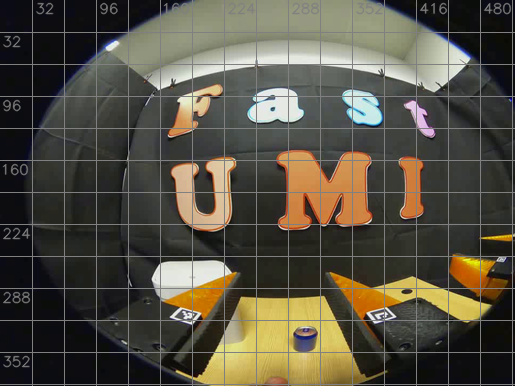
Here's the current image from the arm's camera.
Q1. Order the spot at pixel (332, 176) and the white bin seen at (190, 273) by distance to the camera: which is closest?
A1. the white bin seen at (190, 273)

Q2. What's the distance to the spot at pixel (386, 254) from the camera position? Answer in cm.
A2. 57.7 cm

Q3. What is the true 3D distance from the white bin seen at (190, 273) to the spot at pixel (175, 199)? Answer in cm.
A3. 43.4 cm

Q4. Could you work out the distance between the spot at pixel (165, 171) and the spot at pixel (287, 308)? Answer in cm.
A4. 92.5 cm

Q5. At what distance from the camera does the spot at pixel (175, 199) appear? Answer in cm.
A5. 73.9 cm

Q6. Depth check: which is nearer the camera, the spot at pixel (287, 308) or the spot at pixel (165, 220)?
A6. the spot at pixel (287, 308)

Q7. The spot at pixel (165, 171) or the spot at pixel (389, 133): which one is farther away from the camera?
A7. the spot at pixel (165, 171)

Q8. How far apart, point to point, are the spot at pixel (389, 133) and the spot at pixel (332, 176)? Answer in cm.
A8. 40.6 cm

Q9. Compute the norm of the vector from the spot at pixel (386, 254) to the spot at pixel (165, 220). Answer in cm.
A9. 104.5 cm

